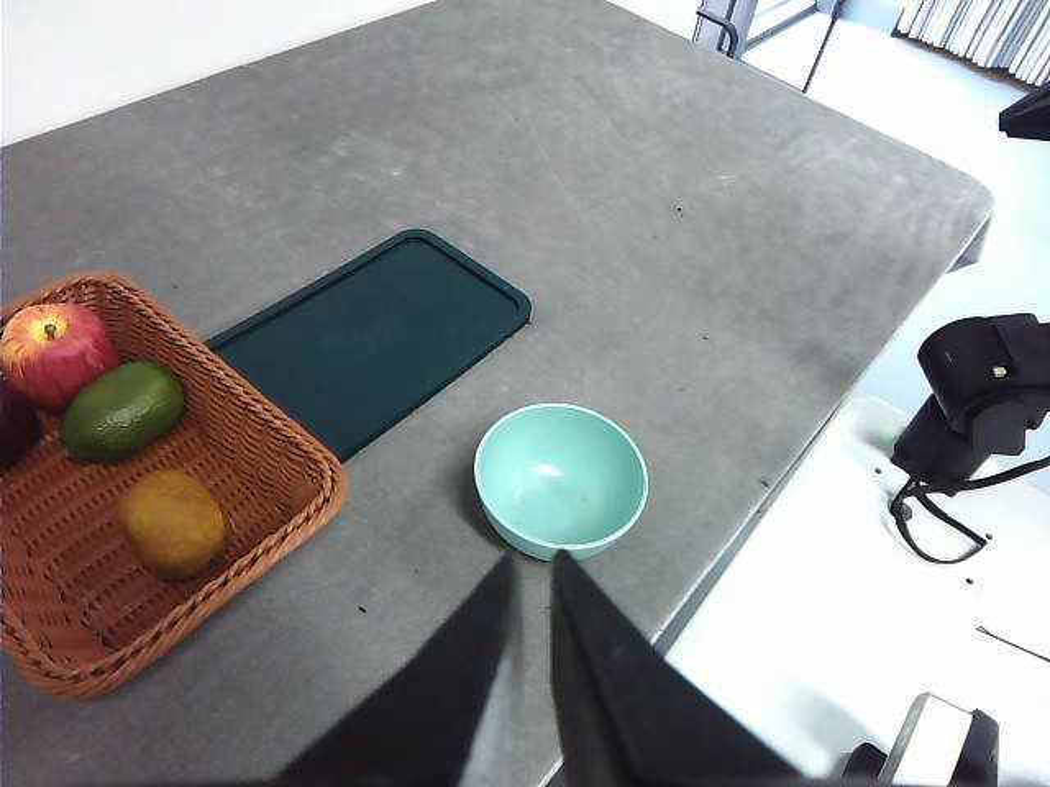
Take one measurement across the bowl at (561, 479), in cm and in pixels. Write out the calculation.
Real size ~ 12.3 cm
Opposite edges: (474, 482), (648, 482)
Apparent size = 648 - 474 = 174 px
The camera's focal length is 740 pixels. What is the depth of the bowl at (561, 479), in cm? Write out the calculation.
Depth = focal length * real size / apparent size = 740 * 12.3 / 174 = 52.3 cm
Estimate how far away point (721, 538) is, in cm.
55.6
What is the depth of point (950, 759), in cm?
35.0
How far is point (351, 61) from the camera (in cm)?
94.1
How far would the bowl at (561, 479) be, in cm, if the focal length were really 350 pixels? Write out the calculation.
Depth = focal length * real size / apparent size = 350 * 12.3 / 174 = 24.7 cm
